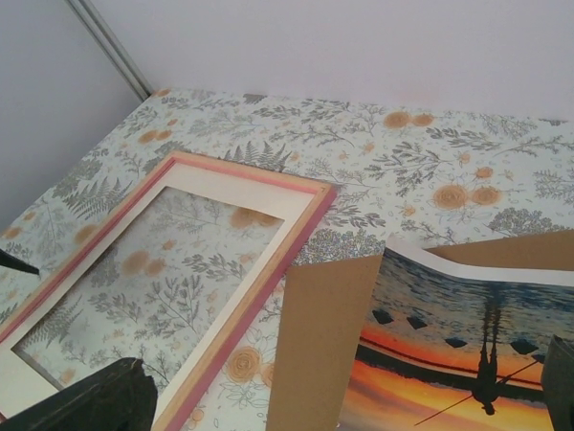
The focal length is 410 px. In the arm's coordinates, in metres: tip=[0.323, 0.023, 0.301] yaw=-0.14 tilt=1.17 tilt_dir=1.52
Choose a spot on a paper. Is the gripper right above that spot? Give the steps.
Paper: pixel (464, 321)
Where the gripper would land: below the picture
Error right in the picture ≈ 0.049 m
Error up in the picture ≈ 0.160 m
Picture right, in the arm's axes = (cos(yaw), sin(yaw)) = (cos(-0.14), sin(-0.14)) = (0.990, -0.140)
Picture up, in the arm's axes = (-sin(yaw), cos(yaw)) = (0.140, 0.990)
Move = error right · picture right + error up · picture up = 0.049 · (0.990, -0.140) + 0.160 · (0.140, 0.990) = (0.071, 0.152) m
New position = tip + move = (0.323, 0.023) + (0.071, 0.152) = (0.394, 0.175) m
Distance to move = √(0.071² + 0.152²) = 0.168 m
Lined up (within 0.02 m)? 0.168 ≥ 0.02, so no
